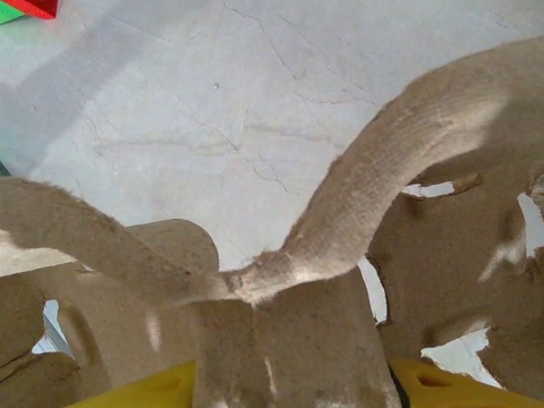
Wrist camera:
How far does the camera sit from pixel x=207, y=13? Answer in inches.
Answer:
14.3
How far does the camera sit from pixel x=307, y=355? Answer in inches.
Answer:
2.5
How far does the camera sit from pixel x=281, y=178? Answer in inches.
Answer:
12.5
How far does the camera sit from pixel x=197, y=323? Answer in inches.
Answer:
2.7
